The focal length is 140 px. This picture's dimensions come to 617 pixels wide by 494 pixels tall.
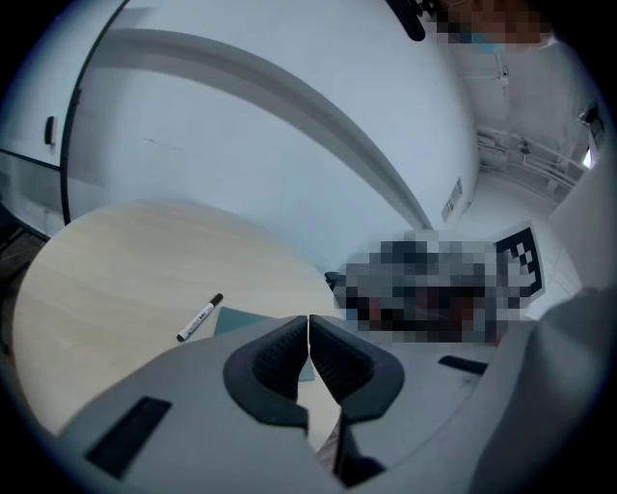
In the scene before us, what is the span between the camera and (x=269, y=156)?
760mm

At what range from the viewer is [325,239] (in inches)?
49.12

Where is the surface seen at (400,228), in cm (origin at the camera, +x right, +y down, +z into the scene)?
(111.5, -20.5, 159.5)

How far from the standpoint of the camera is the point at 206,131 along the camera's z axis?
0.559m

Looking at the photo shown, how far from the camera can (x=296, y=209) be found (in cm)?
100.6

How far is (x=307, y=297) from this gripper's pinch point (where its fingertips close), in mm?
461

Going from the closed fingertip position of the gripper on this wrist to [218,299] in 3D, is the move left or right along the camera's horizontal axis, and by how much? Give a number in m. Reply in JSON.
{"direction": "left", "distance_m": 0.253}

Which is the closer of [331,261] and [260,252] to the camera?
[260,252]

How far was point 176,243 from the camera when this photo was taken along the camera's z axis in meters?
0.415

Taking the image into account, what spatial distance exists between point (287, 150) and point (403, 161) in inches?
34.05

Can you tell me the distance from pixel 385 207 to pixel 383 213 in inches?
2.42

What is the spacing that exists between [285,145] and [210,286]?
81.9 centimetres

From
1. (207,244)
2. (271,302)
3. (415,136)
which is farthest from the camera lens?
(415,136)

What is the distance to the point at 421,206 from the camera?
129.3cm

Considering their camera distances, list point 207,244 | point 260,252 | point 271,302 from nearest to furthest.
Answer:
point 271,302 < point 207,244 < point 260,252

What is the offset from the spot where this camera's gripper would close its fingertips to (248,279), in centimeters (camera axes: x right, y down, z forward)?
(-21.7, 6.5, 36.4)

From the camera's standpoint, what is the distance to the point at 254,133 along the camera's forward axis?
0.660 metres

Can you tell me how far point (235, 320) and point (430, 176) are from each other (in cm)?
182.7

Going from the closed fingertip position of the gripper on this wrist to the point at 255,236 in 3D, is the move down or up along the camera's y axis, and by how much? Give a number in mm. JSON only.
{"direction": "up", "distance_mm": 97}

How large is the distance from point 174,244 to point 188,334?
0.343 metres

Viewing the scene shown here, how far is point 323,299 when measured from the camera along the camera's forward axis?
0.585 metres

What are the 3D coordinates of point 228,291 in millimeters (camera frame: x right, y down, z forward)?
(-236, 139, 389)

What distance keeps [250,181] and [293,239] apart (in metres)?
0.528

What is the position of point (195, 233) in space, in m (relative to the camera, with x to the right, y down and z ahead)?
(-0.473, -0.050, 0.517)

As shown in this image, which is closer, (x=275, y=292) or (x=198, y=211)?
(x=275, y=292)

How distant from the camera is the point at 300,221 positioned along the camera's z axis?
3.500 feet

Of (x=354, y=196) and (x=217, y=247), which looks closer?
(x=217, y=247)
